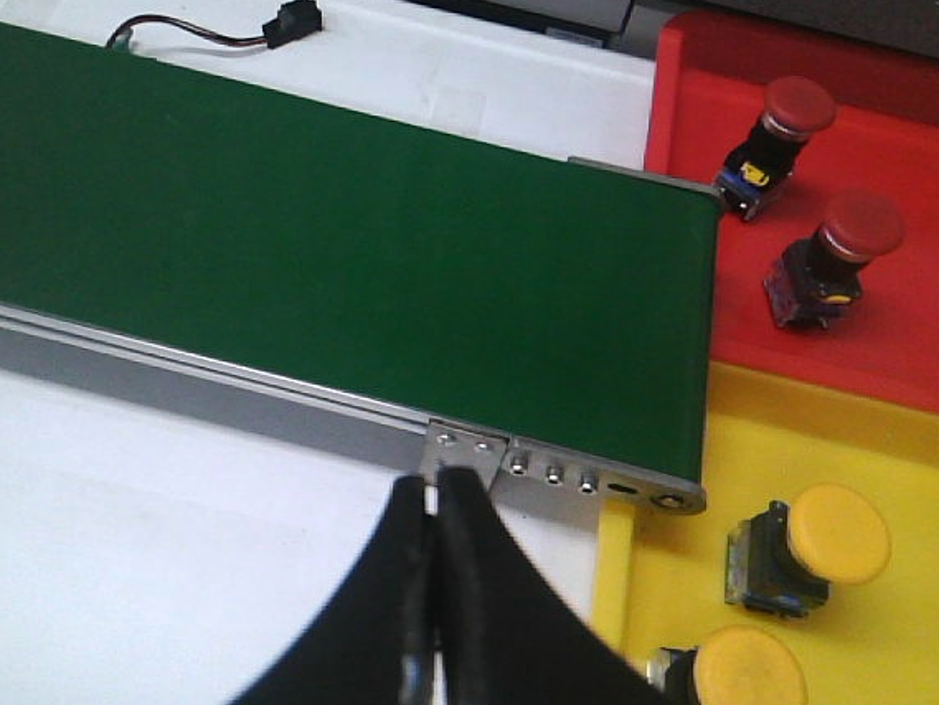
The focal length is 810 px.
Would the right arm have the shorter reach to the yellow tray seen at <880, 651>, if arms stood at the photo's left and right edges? Yes.
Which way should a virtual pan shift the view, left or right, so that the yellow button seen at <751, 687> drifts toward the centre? Right.
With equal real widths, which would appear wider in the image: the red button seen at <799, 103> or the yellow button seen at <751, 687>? The yellow button.
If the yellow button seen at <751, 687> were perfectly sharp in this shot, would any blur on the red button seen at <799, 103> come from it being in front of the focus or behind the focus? Behind the focus.
